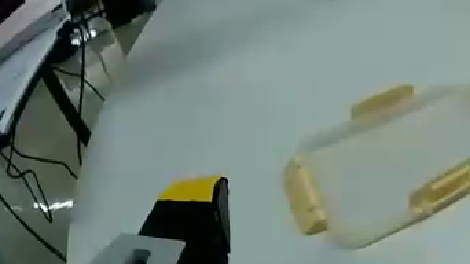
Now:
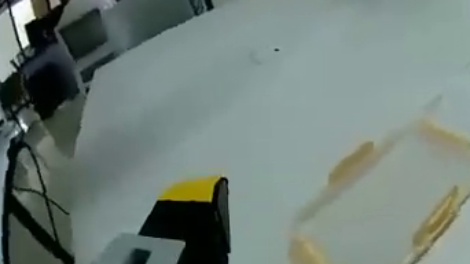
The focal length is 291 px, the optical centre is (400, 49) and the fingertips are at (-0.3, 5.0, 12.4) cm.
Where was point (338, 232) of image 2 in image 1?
[341, 169]
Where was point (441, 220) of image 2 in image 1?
[451, 189]
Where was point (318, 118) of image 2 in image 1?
[368, 58]
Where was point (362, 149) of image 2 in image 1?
[396, 91]
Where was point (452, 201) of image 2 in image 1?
out of view
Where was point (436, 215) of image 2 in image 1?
[443, 180]
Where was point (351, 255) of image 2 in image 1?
[343, 196]
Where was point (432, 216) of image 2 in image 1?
[437, 180]
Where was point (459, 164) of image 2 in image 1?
out of view
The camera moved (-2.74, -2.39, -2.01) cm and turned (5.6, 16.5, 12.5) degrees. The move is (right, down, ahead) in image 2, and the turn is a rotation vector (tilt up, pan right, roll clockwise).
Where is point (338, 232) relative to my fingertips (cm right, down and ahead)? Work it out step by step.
Same point in image 1: (341, 169)
Lens distortion: too large to triangulate
Depth by eye ≈ 20.8 cm
Right of the camera ≈ -5.3 cm
Down from the camera ≈ 15.6 cm
Offset = (right, down, depth) − fingertips = (-5.3, 15.6, 20.8) − (-0.3, 5.0, 12.4) = (-5.0, 10.6, 8.4) cm
Would closing now pinch that exact spot? no
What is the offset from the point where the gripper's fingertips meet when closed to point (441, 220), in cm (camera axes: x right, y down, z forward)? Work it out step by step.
Same point in image 1: (451, 189)
Lens distortion: noticeable, but triangulation still works here
Without the rotation = (451, 189) rotated by (-5.6, -16.5, -12.5) degrees = (401, 216)
Disparity in x = 401 − 441 = -40 px
Pixels from centre = 401 − 400 = 1 px
Depth = (focal length × move right − pixels from centre × move ahead) ÷ disparity = (291 × (-2.74) − 1 × (-2.01)) ÷ (-40) = (-797.34 − (-2.01)) ÷ (-40) = -795.33 ÷ (-40) = 19.9 cm
Right of the camera ≈ 3.2 cm
Down from the camera ≈ 13.5 cm
Offset = (right, down, depth) − fingertips = (3.2, 13.5, 19.9) − (-0.3, 5.0, 12.4) = (3.5, 8.5, 7.5) cm
Would closing now pinch that exact spot? no
